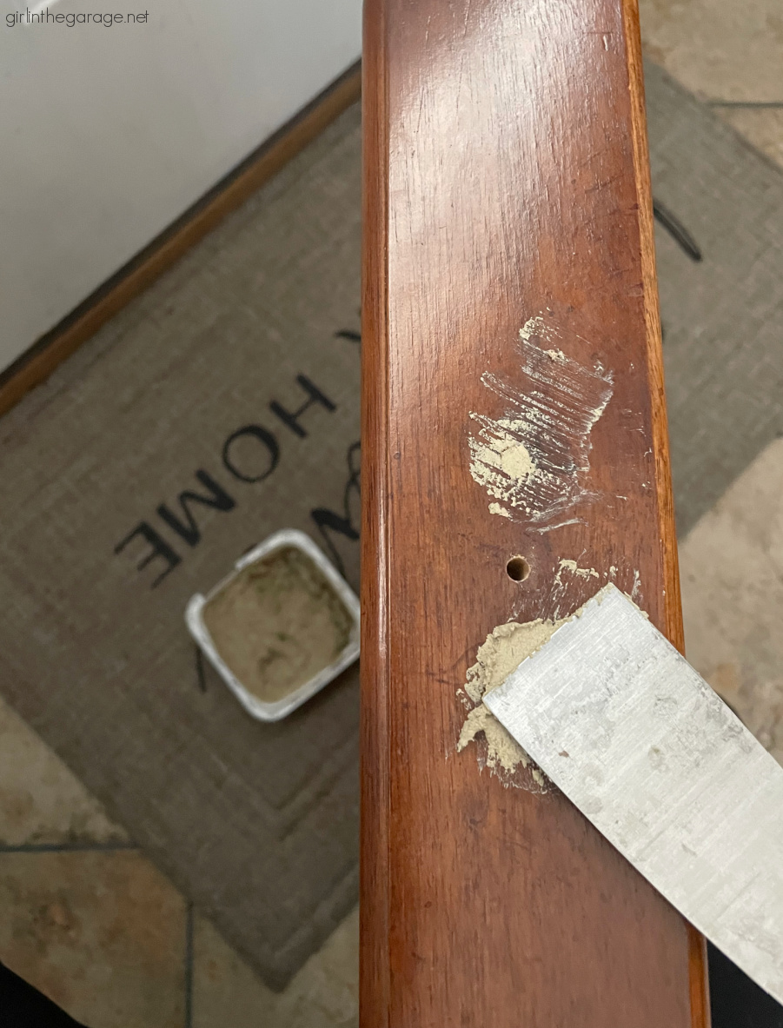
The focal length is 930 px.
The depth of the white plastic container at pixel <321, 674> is 46.0 centimetres.
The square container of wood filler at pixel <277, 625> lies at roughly 47.4 centimetres from the camera.
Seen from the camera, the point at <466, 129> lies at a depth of 29.5 centimetres.
